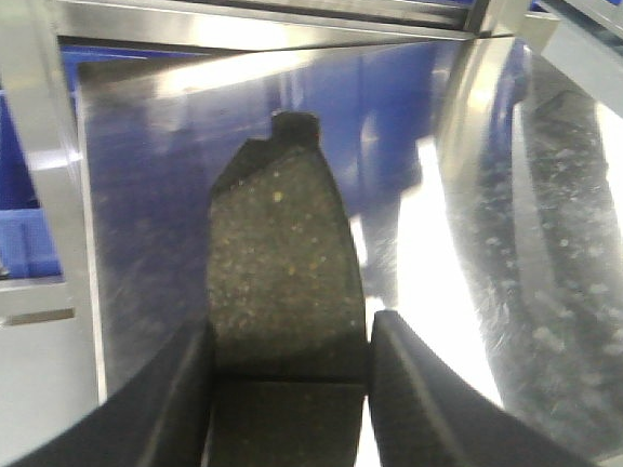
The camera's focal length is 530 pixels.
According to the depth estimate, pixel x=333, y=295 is 12.0 cm from the camera.
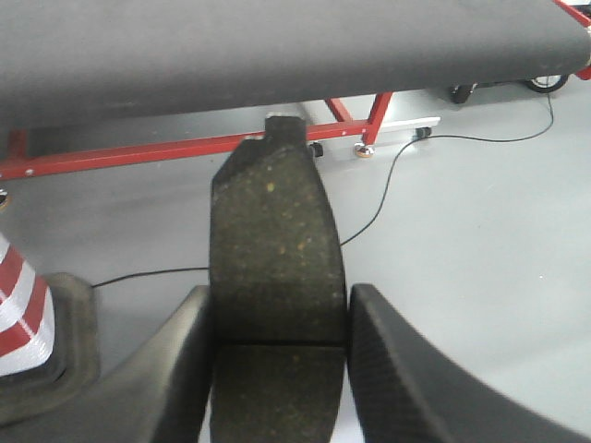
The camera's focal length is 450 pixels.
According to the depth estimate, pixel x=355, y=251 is 148.1 cm from the camera.
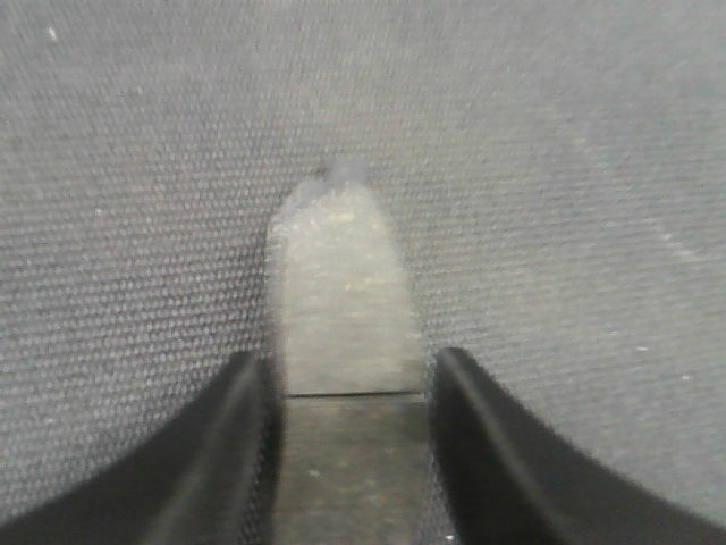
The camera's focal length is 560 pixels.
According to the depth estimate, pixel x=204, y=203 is 13.9 cm from the camera.
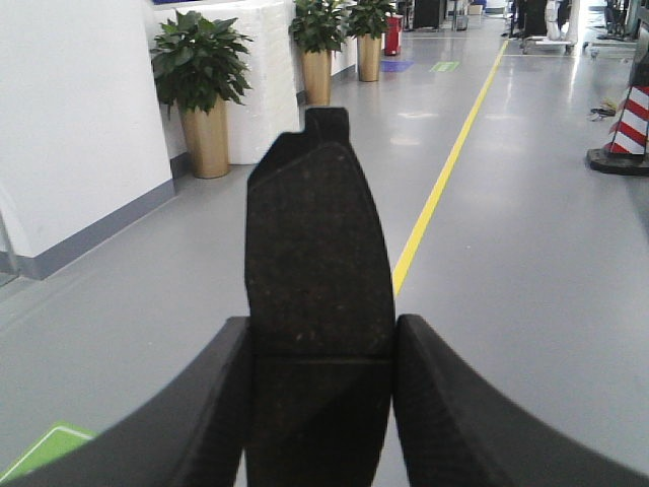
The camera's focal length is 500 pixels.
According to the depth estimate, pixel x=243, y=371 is 10.9 cm from the camera.
